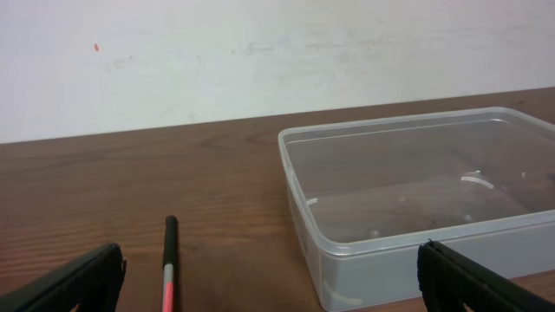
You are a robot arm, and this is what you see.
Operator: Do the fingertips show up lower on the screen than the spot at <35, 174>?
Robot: yes
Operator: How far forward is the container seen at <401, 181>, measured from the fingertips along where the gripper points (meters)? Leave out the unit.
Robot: 0.278
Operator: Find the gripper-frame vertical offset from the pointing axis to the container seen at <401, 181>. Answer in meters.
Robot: down 0.138
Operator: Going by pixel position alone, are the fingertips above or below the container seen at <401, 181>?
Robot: below
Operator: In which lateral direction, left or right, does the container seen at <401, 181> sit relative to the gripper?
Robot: right
